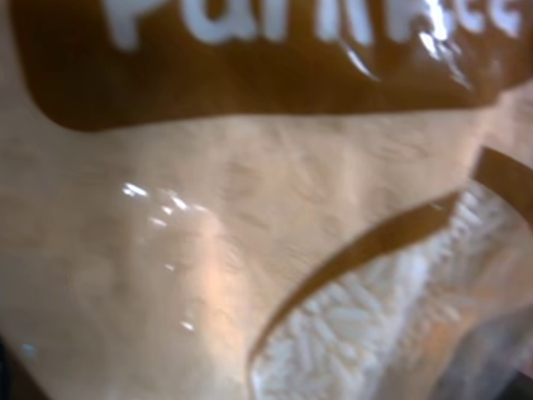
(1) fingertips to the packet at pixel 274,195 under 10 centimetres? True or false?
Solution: true
